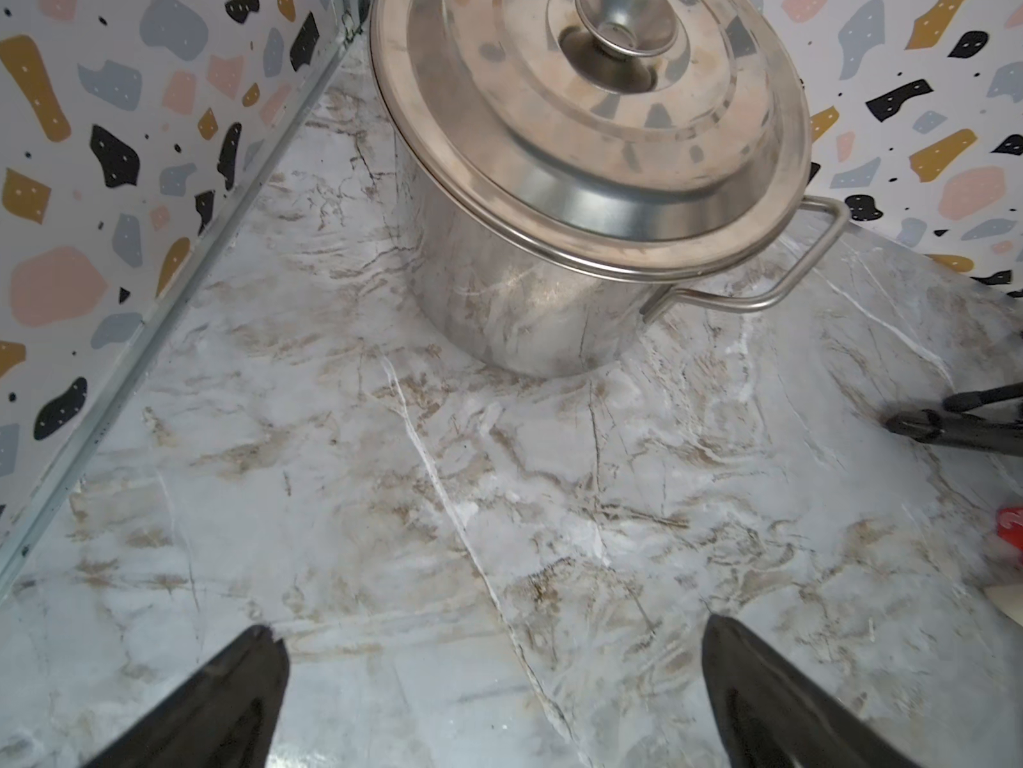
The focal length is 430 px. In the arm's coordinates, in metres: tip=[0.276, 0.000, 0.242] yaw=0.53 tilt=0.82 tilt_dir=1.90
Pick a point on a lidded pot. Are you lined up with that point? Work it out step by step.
Lidded pot: pixel (552, 299)
Spot straight below the gripper: (427, 583)
Offset right in the image ≈ 0.060 m
Offset up in the image ≈ 0.155 m
Image right, in the arm's axes = (cos(yaw), sin(yaw)) = (cos(0.53), sin(0.53)) = (0.863, 0.506)
Image up, in the arm's axes = (-sin(yaw), cos(yaw)) = (-0.506, 0.863)
Move = offset right · image right + offset up · image up = 0.060 · (0.863, 0.506) + 0.155 · (-0.506, 0.863) = (-0.027, 0.164) m
Target = tip + move = (0.276, 0.000) + (-0.027, 0.164) = (0.249, 0.164) m
Length of the move = √((-0.027)² + 0.164²) = 0.166 m
Lined up (within 0.02 m)? 0.166 ≥ 0.02, so no
